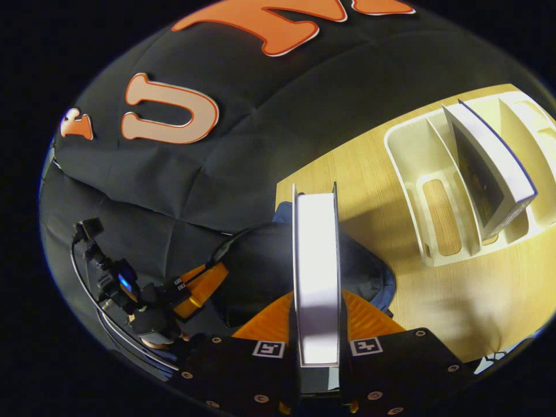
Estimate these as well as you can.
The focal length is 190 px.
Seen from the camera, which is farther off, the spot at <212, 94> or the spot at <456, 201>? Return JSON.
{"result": "spot at <212, 94>"}
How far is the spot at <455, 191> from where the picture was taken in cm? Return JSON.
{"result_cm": 25.4}
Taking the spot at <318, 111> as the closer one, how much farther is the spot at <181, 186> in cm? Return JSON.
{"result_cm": 22.3}
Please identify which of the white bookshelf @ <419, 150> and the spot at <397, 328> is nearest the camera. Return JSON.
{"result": "spot at <397, 328>"}
